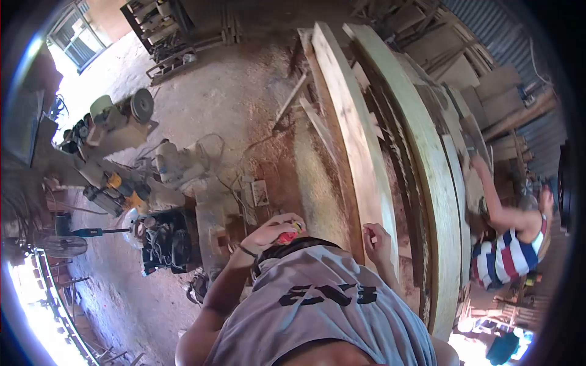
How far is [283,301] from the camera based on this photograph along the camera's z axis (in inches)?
9.85

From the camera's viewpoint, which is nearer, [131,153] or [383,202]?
[383,202]

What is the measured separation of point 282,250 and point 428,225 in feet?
2.319

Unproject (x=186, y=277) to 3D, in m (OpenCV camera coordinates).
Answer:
(-0.877, 0.787, 1.343)

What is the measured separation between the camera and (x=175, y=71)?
158.2 centimetres

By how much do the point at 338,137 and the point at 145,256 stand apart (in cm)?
157.0

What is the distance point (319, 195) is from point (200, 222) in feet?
2.980

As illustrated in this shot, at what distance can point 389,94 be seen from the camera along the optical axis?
0.757 meters

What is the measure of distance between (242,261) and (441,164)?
0.970m

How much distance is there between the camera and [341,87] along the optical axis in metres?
0.742

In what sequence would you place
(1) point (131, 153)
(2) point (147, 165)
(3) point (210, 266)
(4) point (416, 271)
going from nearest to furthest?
(2) point (147, 165) < (4) point (416, 271) < (3) point (210, 266) < (1) point (131, 153)

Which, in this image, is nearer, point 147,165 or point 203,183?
point 147,165

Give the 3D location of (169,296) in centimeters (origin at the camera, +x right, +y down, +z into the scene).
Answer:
(-110.8, 103.2, 130.2)

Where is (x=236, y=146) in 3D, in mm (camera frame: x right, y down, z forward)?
(-429, -363, 1547)

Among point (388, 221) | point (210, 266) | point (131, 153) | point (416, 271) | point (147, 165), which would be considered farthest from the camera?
point (131, 153)

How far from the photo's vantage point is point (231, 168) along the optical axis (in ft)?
5.023

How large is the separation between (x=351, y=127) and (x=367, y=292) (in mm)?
684

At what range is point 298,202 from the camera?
1471 mm

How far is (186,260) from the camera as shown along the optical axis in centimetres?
107.4

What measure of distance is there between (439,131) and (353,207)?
0.771m

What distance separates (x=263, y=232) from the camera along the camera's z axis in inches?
17.44

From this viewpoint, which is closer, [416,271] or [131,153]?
[416,271]

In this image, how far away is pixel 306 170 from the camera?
4.959ft
